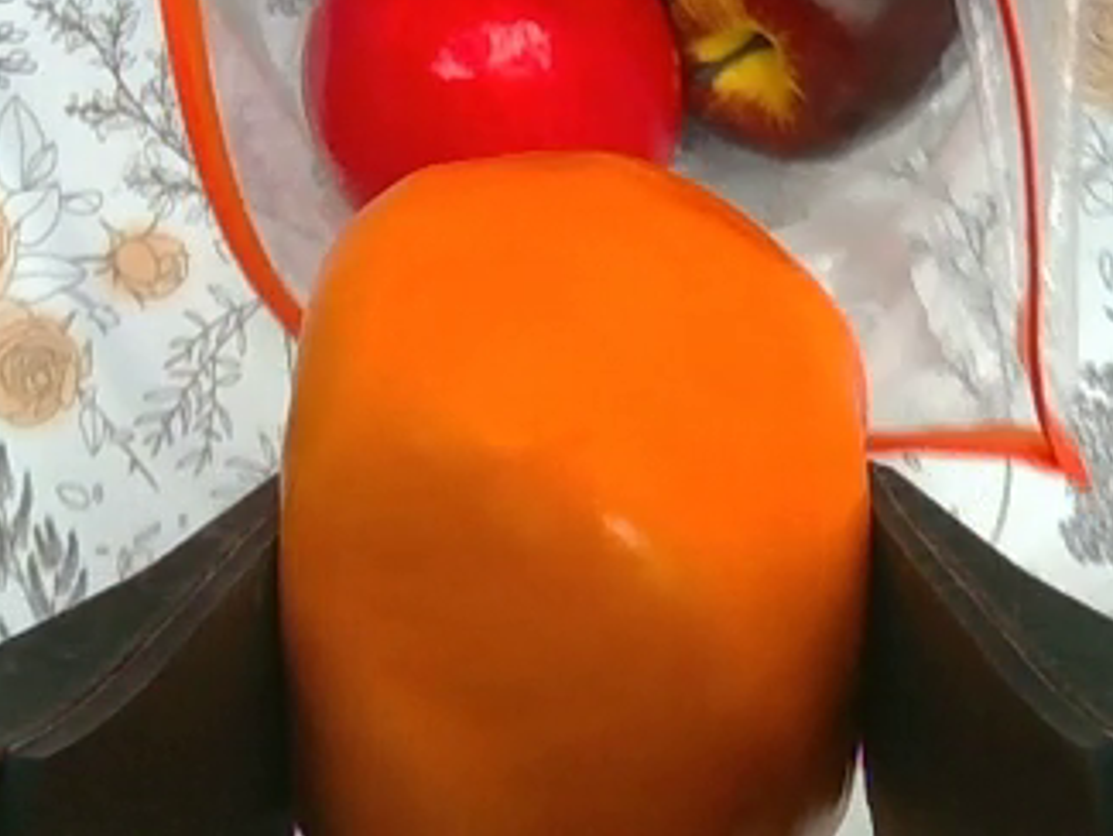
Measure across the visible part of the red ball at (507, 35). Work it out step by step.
Actual span ≈ 7.0 cm
Edges: (306, 67), (661, 12)
Apparent span = sqrt((661 - 306)^2 + (67 - 12)^2) = 359 px
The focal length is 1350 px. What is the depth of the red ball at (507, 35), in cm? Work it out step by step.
Distance = focal length * actual span / apparent span = 1350 * 7.0 / 359 = 26.3 cm
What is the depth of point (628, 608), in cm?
10.7
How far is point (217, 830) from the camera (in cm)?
9.9
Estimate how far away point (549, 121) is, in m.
0.25
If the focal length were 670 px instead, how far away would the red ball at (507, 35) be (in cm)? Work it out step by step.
Distance = focal length * actual span / apparent span = 670 * 7.0 / 359 = 13.1 cm
